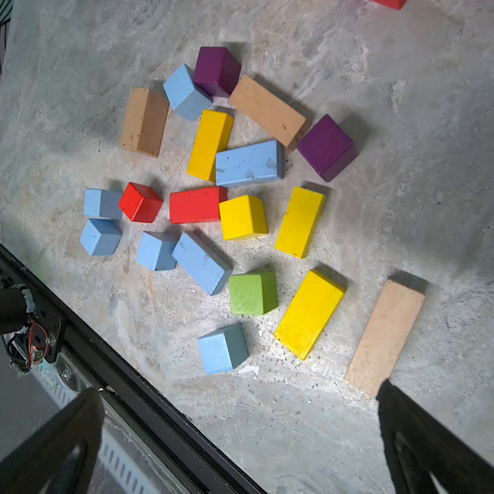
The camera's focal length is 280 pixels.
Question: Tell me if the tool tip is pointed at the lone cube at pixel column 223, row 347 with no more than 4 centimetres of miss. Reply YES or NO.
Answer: NO

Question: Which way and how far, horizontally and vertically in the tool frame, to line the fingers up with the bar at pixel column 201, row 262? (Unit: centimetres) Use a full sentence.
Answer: The sideways and vertical offset from the gripper's axis to the bar at pixel column 201, row 262 is 3.2 centimetres to the left and 4.5 centimetres down.

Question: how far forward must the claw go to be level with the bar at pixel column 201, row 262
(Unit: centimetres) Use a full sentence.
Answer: The bar at pixel column 201, row 262 lies ahead of the gripper tips, along the gripper axis, by 16.7 centimetres.

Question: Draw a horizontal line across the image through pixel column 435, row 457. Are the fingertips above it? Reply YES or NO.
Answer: YES.

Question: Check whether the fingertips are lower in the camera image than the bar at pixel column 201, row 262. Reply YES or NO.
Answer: YES.

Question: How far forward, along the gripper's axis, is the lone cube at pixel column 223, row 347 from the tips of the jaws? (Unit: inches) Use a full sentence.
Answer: The approach depth from the fingertips to the lone cube at pixel column 223, row 347 is about 4.5 inches.

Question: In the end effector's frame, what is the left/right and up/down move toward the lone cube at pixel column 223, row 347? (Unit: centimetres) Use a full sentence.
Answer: To line the gripper up with the lone cube at pixel column 223, row 347 in its own frame, it should move 1.0 centimetres to the left and 9.2 centimetres down.

